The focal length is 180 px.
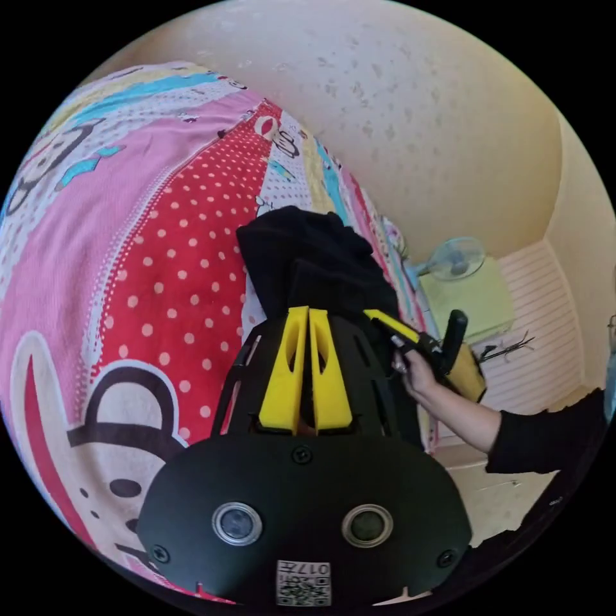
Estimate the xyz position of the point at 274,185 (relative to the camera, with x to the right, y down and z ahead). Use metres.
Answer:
(-0.063, -0.233, 0.274)

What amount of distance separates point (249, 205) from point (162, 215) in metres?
0.119

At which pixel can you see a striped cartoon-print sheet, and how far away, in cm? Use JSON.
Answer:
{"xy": [160, 256], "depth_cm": 10.8}

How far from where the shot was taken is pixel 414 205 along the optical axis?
3.852ft

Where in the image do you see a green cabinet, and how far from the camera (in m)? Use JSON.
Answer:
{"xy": [471, 298], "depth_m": 1.715}

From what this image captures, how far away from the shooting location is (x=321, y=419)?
0.203 feet

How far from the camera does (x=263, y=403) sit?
0.219 feet

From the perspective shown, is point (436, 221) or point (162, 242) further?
point (436, 221)

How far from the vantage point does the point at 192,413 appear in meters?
0.097

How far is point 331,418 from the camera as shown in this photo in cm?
6.3

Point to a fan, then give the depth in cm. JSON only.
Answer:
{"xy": [457, 258], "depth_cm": 105.5}

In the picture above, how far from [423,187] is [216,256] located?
1.565 m

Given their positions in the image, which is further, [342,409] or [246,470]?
[342,409]

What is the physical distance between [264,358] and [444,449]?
115.89 inches

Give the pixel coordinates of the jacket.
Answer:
[308,256]

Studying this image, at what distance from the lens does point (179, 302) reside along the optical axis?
4.48 inches

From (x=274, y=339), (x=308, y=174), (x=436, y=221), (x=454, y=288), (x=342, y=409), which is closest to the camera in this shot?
(x=342, y=409)

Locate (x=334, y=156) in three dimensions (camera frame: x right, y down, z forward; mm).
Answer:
(149, -963, 847)

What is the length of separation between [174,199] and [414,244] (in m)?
1.989

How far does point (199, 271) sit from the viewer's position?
0.436 ft

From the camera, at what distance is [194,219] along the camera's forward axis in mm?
138
